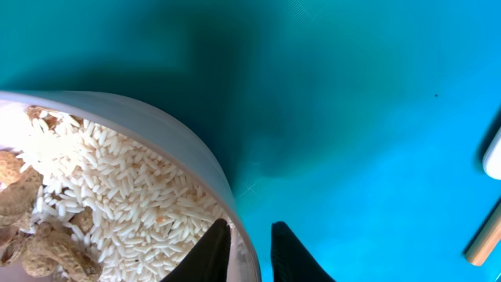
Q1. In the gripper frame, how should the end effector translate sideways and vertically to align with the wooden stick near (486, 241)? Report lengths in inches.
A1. 5.0 right, 1.4 down

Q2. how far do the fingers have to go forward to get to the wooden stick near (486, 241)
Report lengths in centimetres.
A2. 2.8

